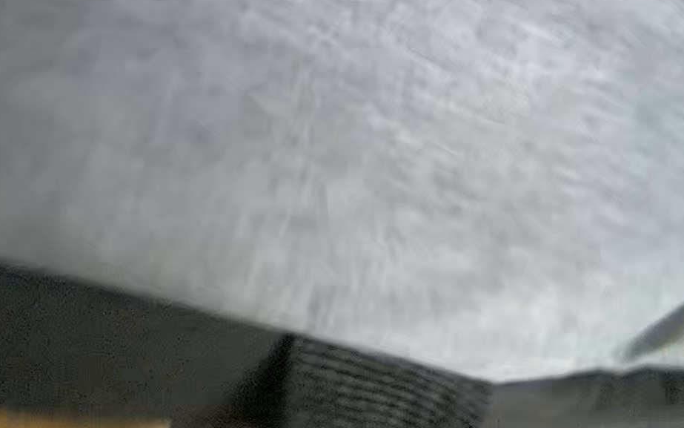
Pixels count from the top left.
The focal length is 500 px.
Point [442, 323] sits 3 inches from the camera.
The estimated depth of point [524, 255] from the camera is 3 inches.
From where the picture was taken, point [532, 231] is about 3 inches away.
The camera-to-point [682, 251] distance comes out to 4 inches.
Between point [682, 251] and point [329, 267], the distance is 3 inches.
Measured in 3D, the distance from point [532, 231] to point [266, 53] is 2 inches.
